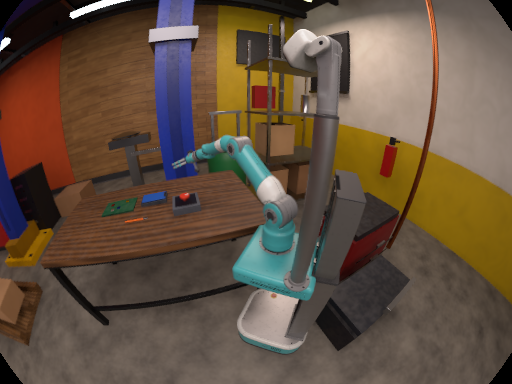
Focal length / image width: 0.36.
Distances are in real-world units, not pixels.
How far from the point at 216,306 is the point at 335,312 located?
3.133 feet

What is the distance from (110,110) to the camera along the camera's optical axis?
10.065ft

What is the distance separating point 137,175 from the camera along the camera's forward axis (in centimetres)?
232.6

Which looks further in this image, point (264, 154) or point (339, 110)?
point (339, 110)

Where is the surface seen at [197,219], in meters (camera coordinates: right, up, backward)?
(-0.346, -0.163, -1.031)

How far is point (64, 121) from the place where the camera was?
8.192 feet

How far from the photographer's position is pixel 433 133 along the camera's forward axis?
1.69m

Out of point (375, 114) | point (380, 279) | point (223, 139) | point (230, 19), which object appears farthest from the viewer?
point (230, 19)

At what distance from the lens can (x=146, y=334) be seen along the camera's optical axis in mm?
960

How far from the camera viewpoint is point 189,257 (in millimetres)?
1809

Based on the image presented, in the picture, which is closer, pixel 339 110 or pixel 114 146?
pixel 114 146

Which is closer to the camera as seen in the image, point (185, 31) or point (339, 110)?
point (185, 31)

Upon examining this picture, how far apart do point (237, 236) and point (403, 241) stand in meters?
2.39

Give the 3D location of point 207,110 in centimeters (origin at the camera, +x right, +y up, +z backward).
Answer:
(-121.0, 203.3, -412.2)

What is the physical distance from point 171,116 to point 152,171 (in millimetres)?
3211

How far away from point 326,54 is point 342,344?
5.004 ft

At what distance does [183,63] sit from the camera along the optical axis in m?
1.35

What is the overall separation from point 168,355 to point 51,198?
3.64m

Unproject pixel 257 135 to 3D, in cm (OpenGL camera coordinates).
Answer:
(2.2, 84.4, -263.1)

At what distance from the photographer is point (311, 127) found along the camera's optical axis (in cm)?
434.4

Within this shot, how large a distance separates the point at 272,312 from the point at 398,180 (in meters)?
2.89

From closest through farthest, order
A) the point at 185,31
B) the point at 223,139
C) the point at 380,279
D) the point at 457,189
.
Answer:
the point at 223,139, the point at 380,279, the point at 185,31, the point at 457,189

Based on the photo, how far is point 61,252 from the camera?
0.61 meters
